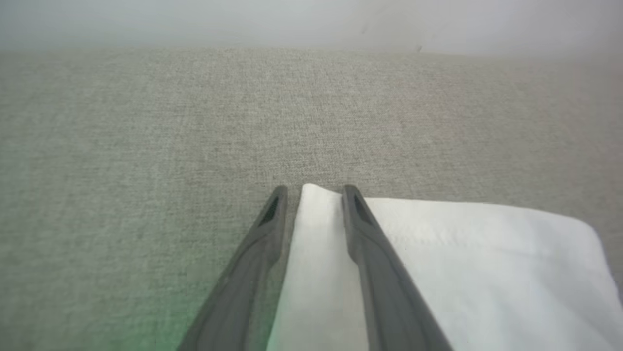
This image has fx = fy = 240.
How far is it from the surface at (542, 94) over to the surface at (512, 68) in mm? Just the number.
30

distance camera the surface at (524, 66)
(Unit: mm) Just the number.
184

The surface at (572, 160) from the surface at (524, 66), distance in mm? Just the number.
97

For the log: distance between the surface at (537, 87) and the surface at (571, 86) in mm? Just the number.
41

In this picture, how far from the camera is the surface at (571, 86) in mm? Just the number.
180

